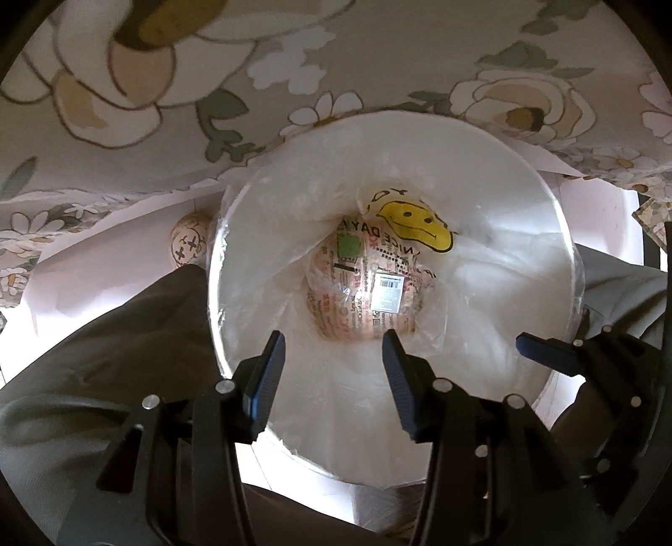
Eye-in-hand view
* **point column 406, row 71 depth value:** 7.7cm.
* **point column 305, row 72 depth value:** 7.1cm.
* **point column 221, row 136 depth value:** 8.2cm.
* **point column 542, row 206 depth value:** 13.2cm.
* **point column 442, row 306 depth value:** 28.6cm.
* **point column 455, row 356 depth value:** 22.9cm.
